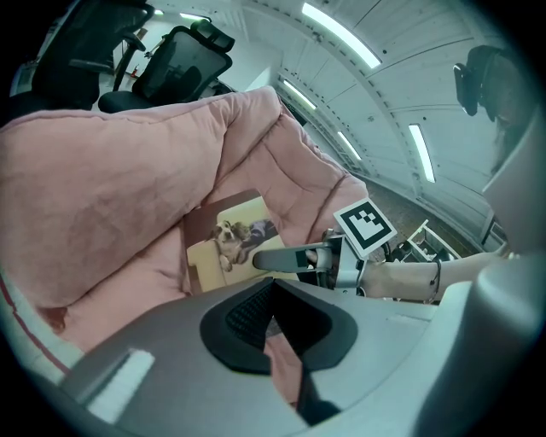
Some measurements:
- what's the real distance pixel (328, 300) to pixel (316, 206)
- It's about 46.3cm.
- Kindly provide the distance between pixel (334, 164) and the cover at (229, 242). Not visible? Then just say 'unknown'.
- I get 53.3cm.
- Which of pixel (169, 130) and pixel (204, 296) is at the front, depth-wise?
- Pixel (204, 296) is in front.
